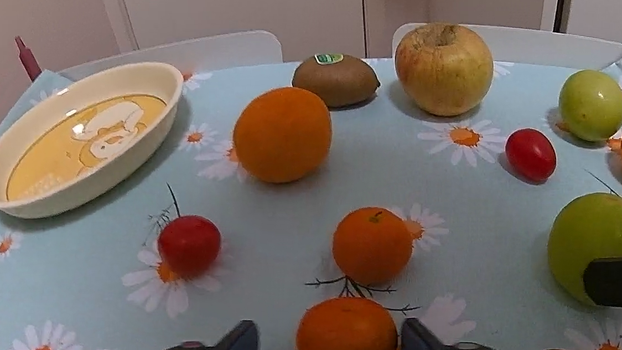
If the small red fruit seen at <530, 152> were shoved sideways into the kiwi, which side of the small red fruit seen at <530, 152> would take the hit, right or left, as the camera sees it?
Left
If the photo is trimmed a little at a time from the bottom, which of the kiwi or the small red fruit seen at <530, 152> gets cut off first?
The small red fruit
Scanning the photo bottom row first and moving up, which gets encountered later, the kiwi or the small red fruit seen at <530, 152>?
The kiwi
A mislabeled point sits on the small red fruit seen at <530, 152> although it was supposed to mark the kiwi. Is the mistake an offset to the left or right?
Right
